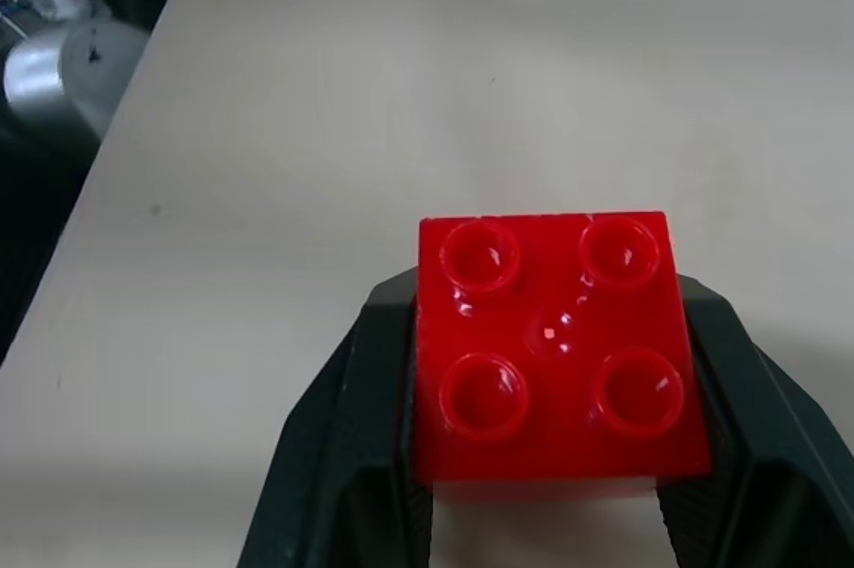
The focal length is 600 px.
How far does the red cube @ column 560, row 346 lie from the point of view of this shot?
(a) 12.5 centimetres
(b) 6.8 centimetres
(b) 6.8 centimetres
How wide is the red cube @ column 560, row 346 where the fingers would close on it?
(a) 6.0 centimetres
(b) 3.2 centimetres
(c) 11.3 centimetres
(b) 3.2 centimetres
